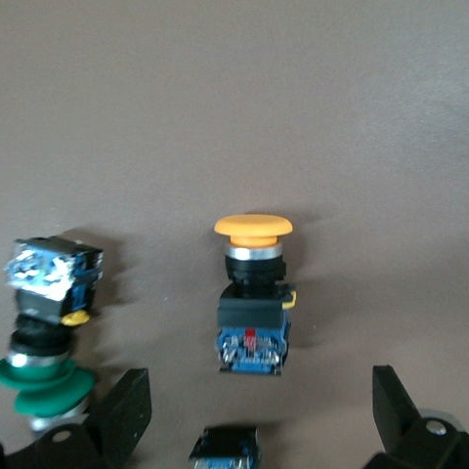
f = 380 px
Operator: So if I just push forward from here, do I pass within 3 centimetres of the yellow button at <252, 230>?
Robot: no
Operator: Robot, how far forward along the approach axis is the yellow button at <252, 230> from your fingertips (centimeters)? Leave out the unit.
Robot: 2.5
